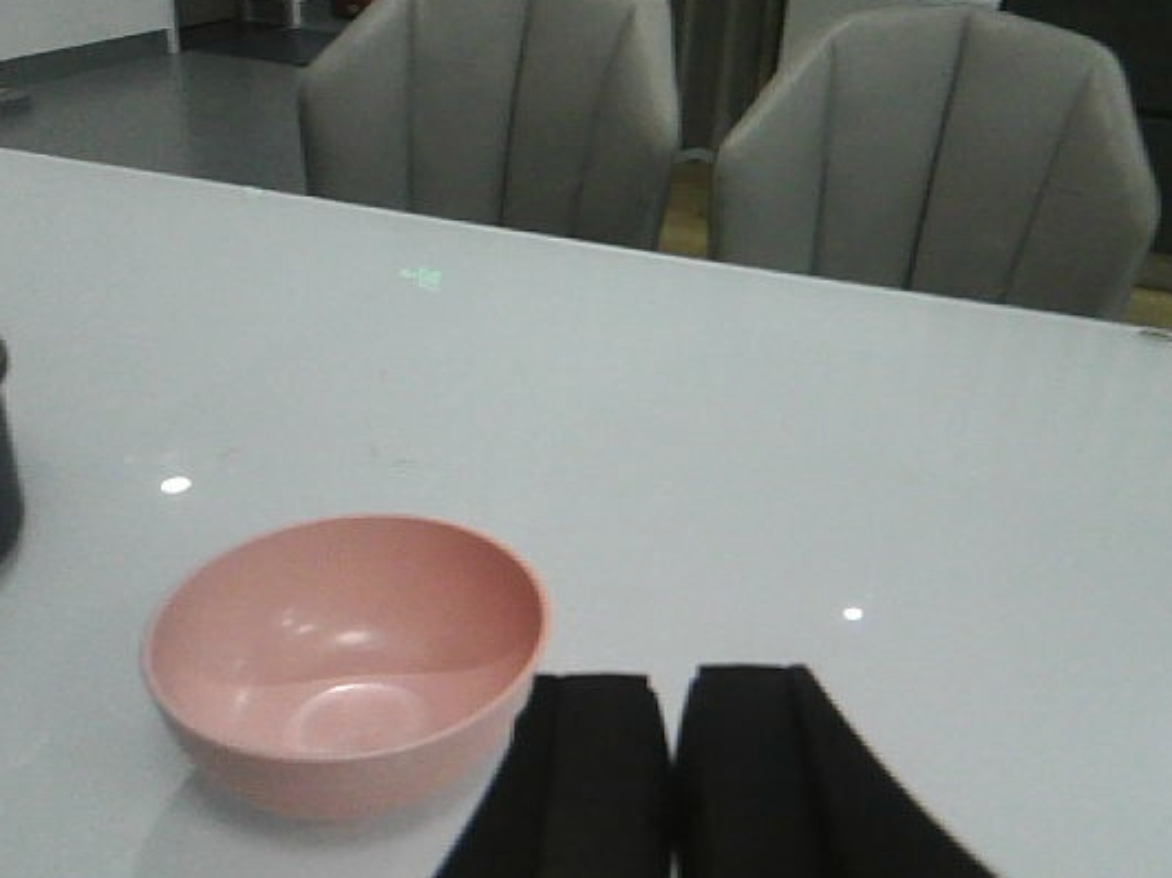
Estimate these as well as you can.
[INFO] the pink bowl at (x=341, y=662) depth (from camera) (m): 0.427
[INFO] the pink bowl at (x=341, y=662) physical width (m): 0.131
